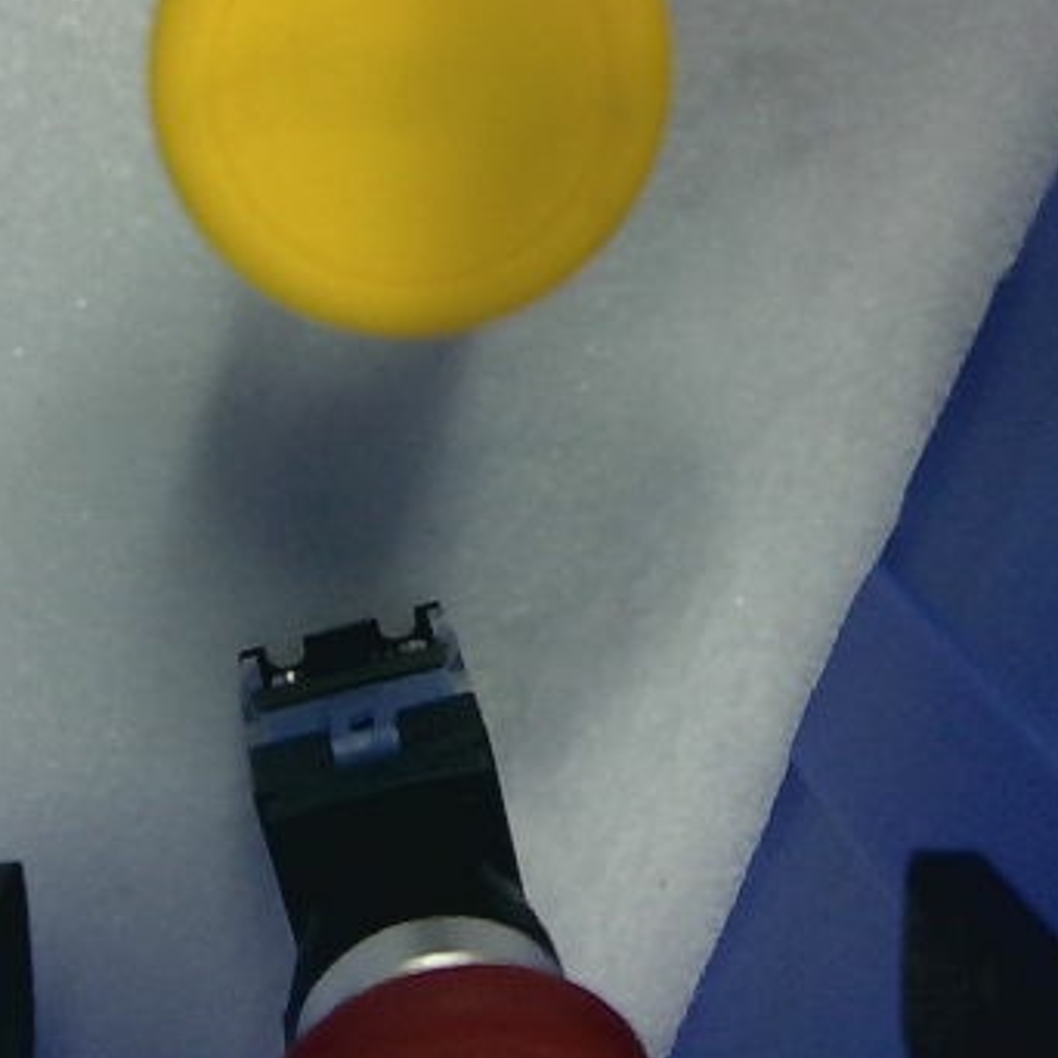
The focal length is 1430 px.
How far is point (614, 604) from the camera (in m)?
0.206
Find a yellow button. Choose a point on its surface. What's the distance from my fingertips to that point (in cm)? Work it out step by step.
Where the fingertips would meet: pixel (453, 890), depth ~ 16.0 cm
Yellow button: pixel (412, 23), depth ~ 10.2 cm
Forward = object depth - fingertip depth = 10.2 - 16.0 = -5.8 cm
Right of the fingertips ~ -0.7 cm
Down from the fingertips ~ -8.3 cm
Straight-line distance = sqrt(forward**2 + right**2 + down**2) = sqrt((-5.8)**2 + (-0.7)**2 + (-8.3)**2) = 10.1 cm
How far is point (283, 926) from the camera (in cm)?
21.9
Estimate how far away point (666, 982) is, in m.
0.229
